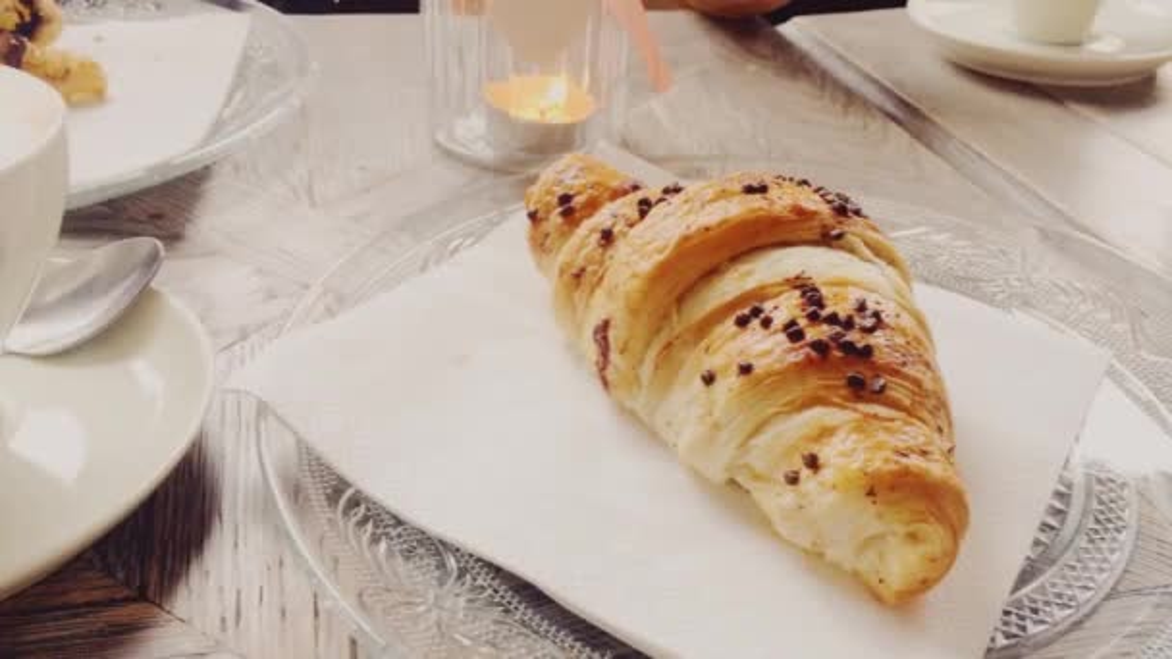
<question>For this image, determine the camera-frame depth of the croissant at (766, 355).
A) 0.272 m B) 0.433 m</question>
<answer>B</answer>
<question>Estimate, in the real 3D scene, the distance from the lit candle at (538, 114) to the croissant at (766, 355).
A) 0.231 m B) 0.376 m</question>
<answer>A</answer>
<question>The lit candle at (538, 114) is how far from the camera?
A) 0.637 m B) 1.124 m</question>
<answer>A</answer>
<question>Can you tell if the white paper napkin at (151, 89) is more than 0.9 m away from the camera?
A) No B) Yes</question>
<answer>A</answer>
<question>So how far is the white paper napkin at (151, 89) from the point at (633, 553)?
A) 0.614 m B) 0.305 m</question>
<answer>B</answer>
